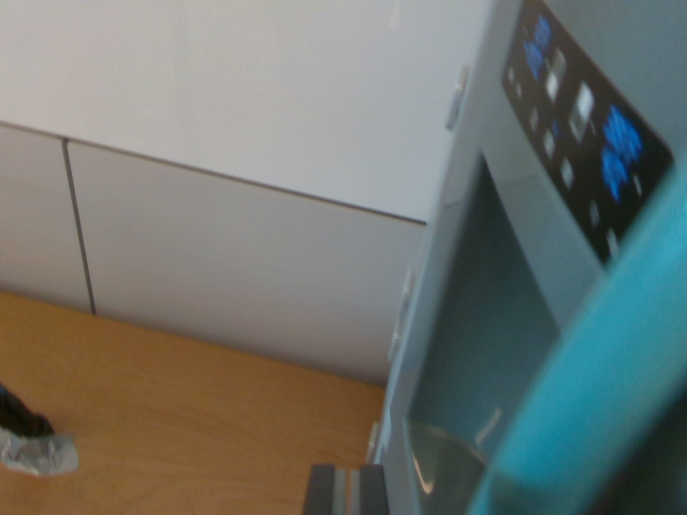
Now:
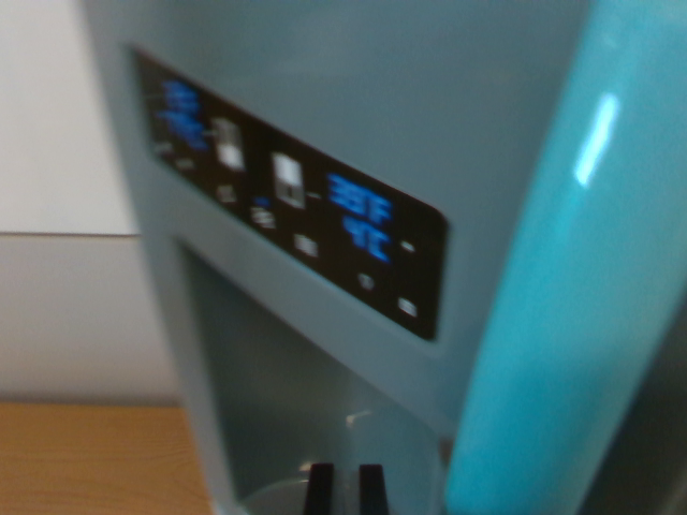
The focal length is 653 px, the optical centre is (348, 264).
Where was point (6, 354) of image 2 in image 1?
[143, 274]
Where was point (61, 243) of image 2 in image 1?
[231, 180]
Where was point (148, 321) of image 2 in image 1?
[281, 269]
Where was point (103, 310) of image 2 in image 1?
[245, 250]
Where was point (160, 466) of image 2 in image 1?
[263, 403]
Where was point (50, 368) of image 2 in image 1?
[177, 295]
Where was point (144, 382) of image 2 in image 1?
[256, 326]
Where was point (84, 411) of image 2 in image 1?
[197, 341]
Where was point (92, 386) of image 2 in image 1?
[208, 320]
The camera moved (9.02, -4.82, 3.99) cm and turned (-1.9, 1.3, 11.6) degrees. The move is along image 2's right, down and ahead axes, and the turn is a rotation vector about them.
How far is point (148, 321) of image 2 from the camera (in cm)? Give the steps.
In image 1: (281, 269)
Lens distortion: small
Without the rotation = (281, 269) rotated by (1.9, -1.3, -11.6) degrees = (266, 262)
Shift in x = 266 - 148 = 118 px
Pixels from centre = 266 - 348 = -82 px
Depth = (focal length · move right - pixels from centre · move ahead) / shift = (653 · 9.02 - (-82) · 3.99) / 118 = (5890.06 - (-327.18)) / 118 = 6217.24 / 118 = 52.7 cm
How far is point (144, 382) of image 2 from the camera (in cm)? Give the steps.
In image 1: (256, 326)
Lens distortion: small
Without the rotation = (256, 326) rotated by (1.9, -1.3, -11.6) degrees = (253, 323)
Shift in x = 253 - 144 = 109 px
Pixels from centre = 253 - 348 = -95 px
Depth = (focal length · move right - pixels from centre · move ahead) / shift = (653 · 9.02 - (-95) · 3.99) / 109 = (5890.06 - (-379.05)) / 109 = 6269.11 / 109 = 57.5 cm
